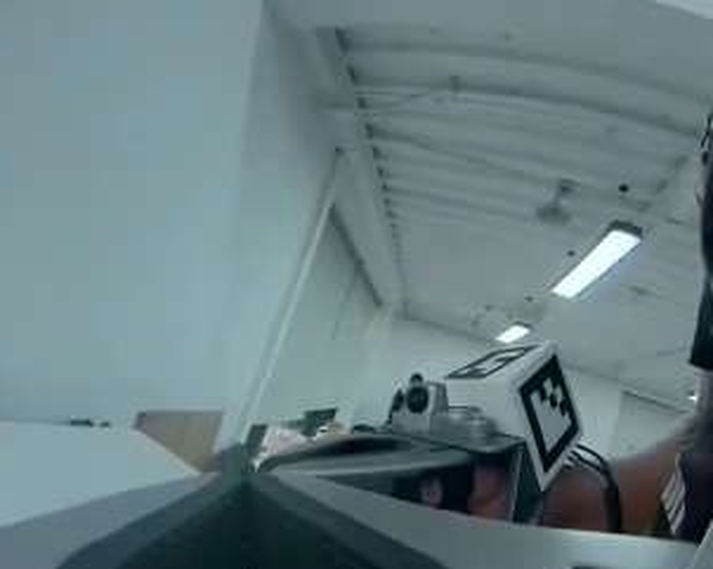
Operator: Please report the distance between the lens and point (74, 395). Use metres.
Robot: Around 0.770 m.
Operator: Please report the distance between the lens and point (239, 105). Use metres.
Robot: Around 1.217 m.
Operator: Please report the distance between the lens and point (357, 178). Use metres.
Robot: Around 2.502 m.
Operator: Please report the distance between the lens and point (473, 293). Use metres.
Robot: Around 4.645 m.
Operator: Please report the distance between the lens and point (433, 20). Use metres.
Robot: Around 1.204 m.
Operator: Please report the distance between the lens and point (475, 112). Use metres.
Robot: Around 1.955 m.
